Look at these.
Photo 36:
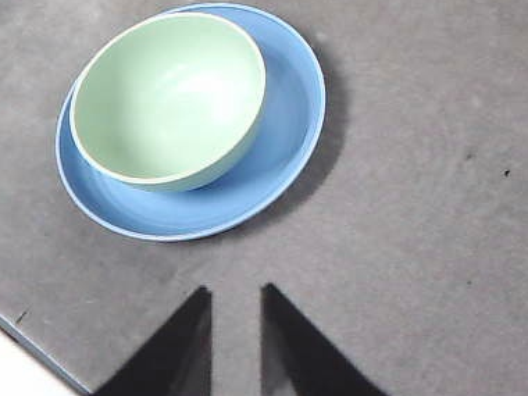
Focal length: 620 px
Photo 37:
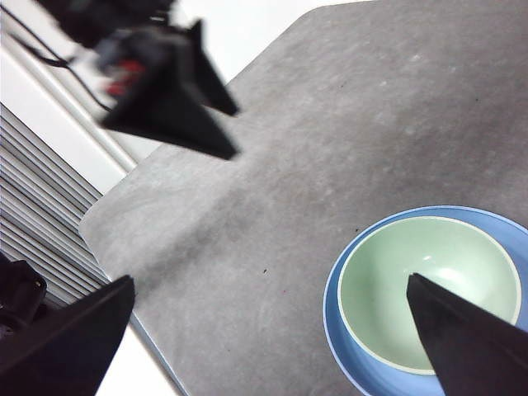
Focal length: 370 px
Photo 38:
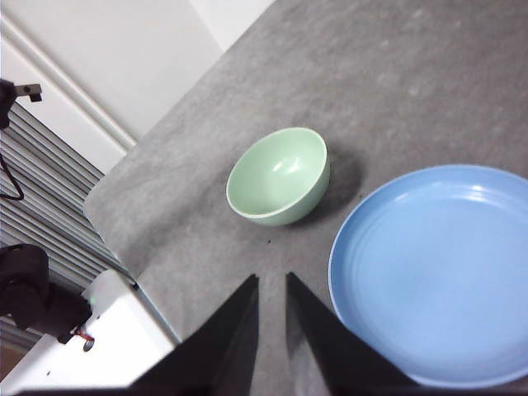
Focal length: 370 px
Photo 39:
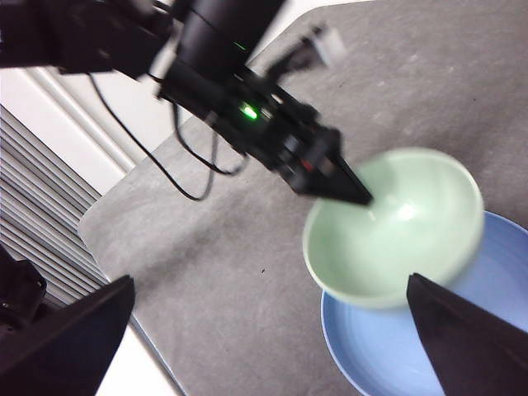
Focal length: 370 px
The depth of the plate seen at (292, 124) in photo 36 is 17.2 in.
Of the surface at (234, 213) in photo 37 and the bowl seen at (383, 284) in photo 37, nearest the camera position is the bowl seen at (383, 284) in photo 37.
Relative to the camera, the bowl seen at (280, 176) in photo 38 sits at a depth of 20.0 in.
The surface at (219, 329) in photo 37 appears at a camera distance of 16.8 in.
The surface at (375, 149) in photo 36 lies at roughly 16.7 in from the camera.
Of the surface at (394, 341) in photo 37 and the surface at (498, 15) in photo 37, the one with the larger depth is the surface at (498, 15) in photo 37.
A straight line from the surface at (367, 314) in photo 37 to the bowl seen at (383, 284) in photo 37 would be 1.3 in long.
